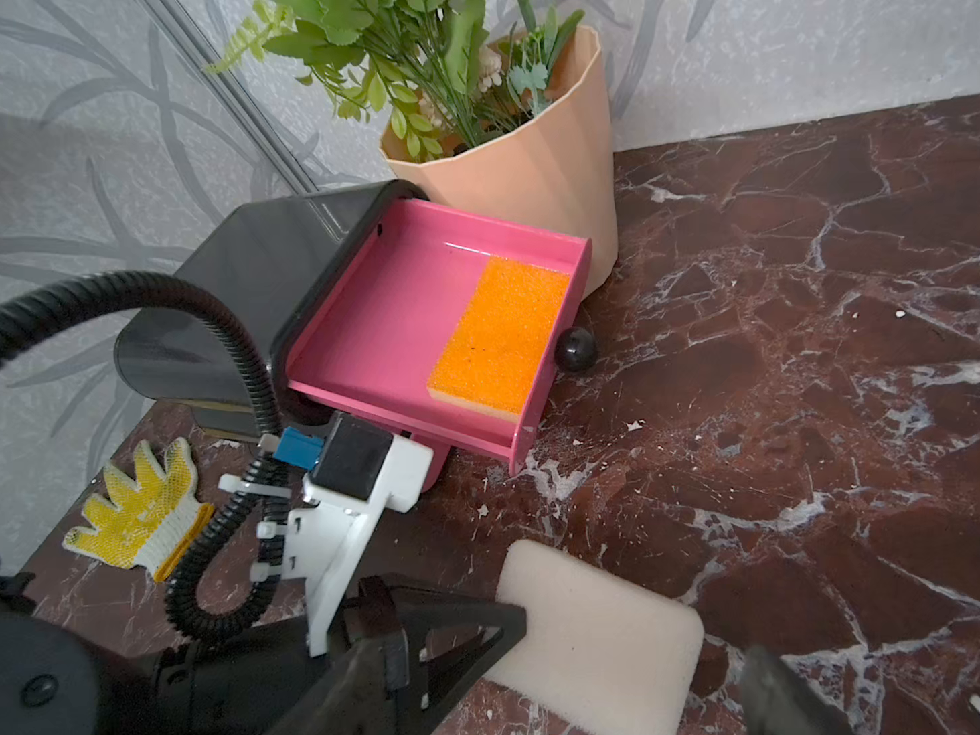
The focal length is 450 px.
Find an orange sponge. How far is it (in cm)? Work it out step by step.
Location: (487, 366)
Edges: (459, 322), (543, 352)
Apparent span = √((543 - 459)² + (352 - 322)²) = 89 px
Real span ≈ 6.4 cm
Depth = focal length · real span / apparent span = 450 · 6.4 / 89 = 32.4 cm
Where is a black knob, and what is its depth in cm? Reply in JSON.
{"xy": [577, 344], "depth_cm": 29.4}
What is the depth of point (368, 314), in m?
0.328
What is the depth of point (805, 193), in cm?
45.3
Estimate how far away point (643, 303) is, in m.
0.445
